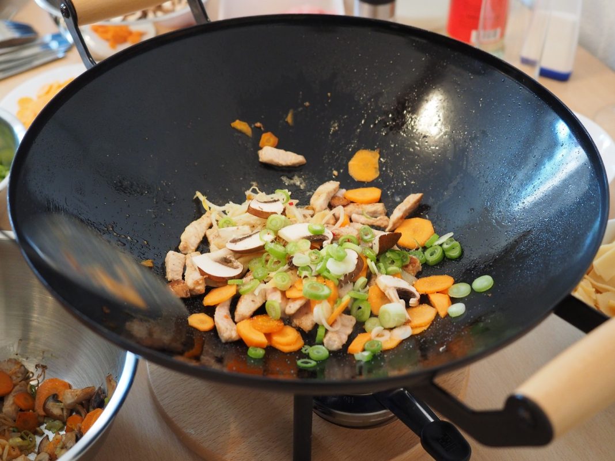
[request] If you measured from the camera, would the metal burner or the wok interior be closer?
[reply] The metal burner.
[request] Let me know the depth of the sliced carrot at <414, 232>.
[reply] Approx. 60.0 centimetres.
[request] Under 35 centimetres from the camera, the cooked meat piece at <280, 157>?
[reply] No.
